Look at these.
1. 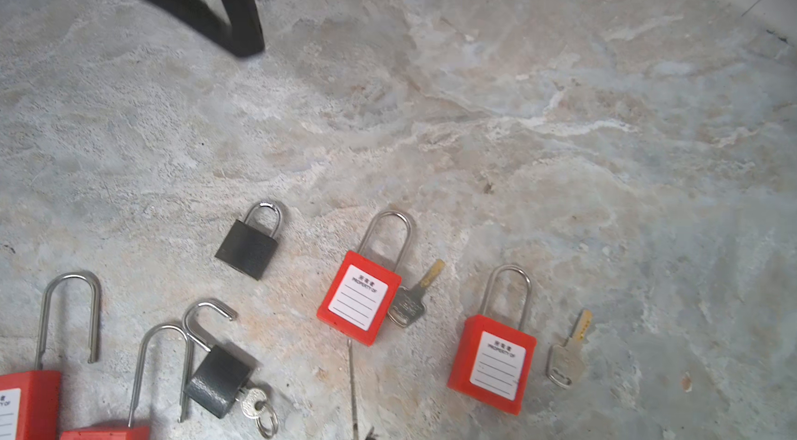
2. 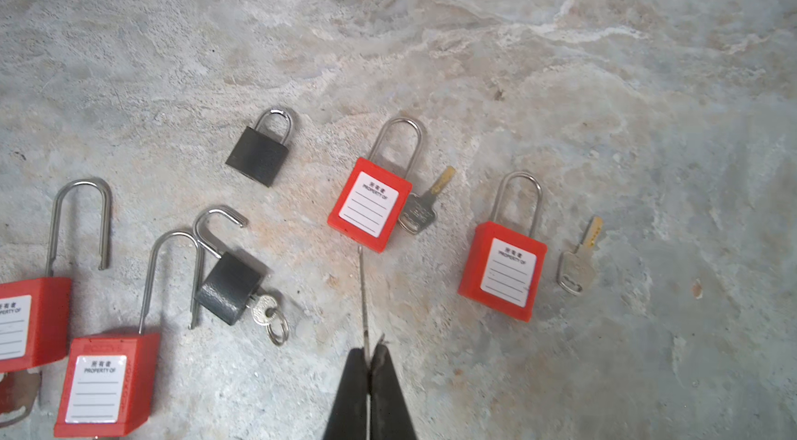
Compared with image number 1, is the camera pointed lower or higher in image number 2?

Lower.

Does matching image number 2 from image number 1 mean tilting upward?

No.

